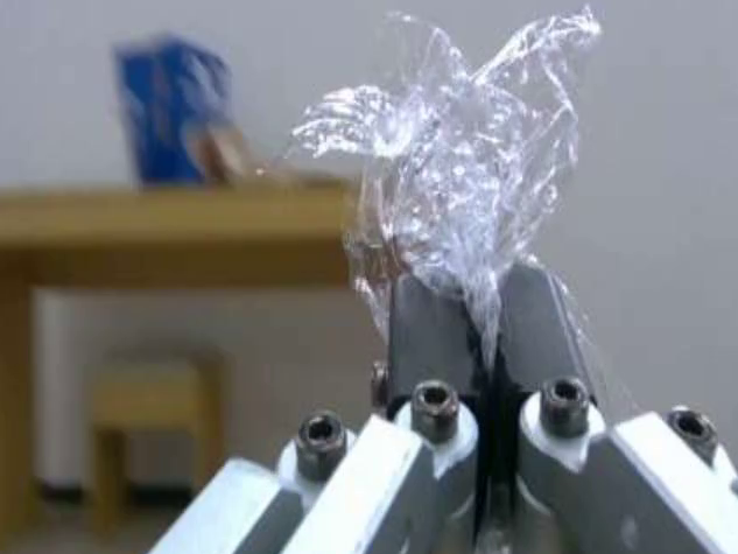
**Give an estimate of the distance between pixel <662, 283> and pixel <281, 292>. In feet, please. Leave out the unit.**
4.3

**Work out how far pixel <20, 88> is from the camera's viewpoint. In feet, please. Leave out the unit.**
6.6

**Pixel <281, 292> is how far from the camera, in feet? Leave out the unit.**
6.6

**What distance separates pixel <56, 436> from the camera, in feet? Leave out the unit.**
7.0

